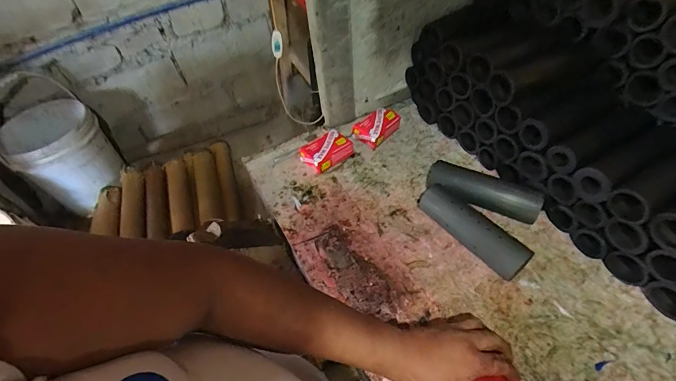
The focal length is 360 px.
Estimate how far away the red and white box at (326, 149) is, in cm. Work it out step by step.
Edges: (305, 163), (349, 138)
Real span ≈ 10.1 cm
Span in the image = √((349 − 305)² + (163 − 138)²) = 51 px
Depth = focal length × real span ÷ span in the image = 360 × 10.1 ÷ 51 = 71.3 cm
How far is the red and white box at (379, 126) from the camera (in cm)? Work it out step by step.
Edges: (360, 141), (394, 110)
Real span ≈ 9.9 cm
Span in the image = √((394 − 360)² + (141 − 110)²) = 46 px
Depth = focal length × real span ÷ span in the image = 360 × 9.9 ÷ 46 = 77.5 cm
